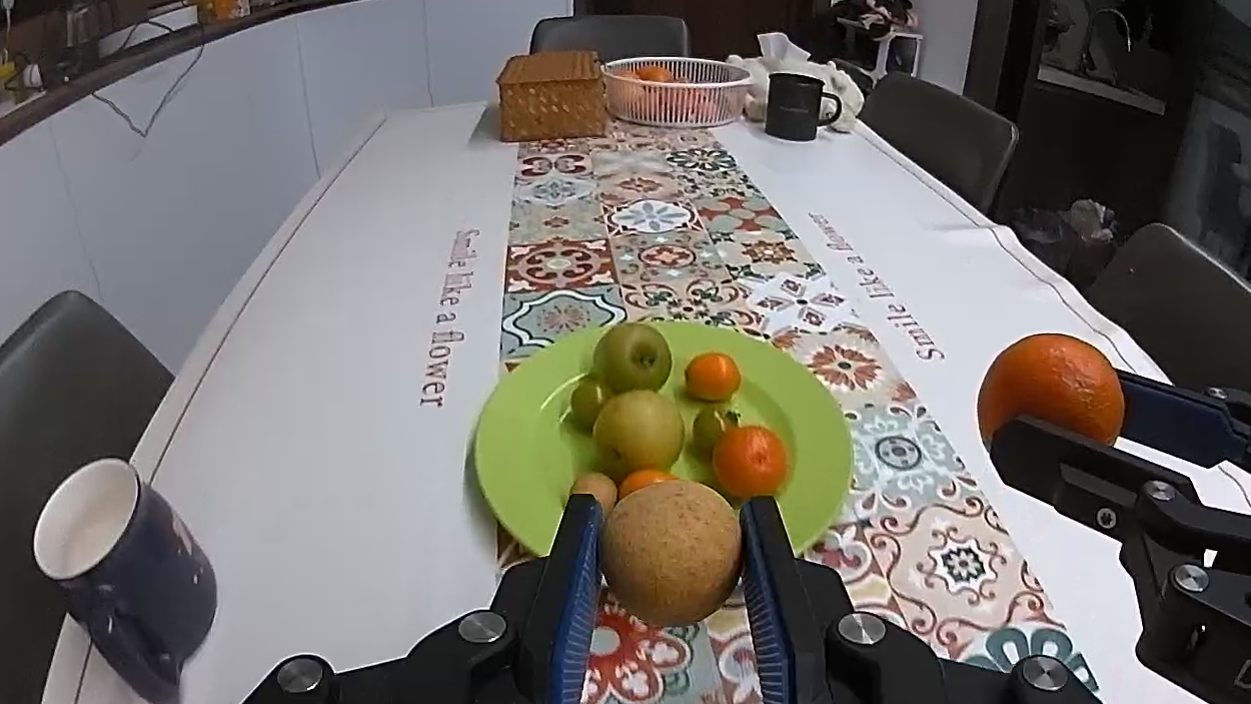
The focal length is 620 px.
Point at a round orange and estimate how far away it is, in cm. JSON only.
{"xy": [1058, 379], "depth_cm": 12.9}
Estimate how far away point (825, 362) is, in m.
0.448
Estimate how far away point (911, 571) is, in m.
0.300
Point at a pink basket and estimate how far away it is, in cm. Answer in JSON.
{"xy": [708, 94], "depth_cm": 88.5}
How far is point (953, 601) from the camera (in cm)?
28.3
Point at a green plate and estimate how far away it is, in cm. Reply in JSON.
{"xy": [529, 452], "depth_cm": 34.5}
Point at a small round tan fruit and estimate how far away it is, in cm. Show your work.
Pixel: (669, 546)
Edges: (600, 553), (741, 553)
Size in pixels = 741 - 600 = 141 px
Physical size ≈ 2.5 cm
Distance = focal length × physical size / size in pixels = 620 × 2.5 / 141 = 11.0 cm
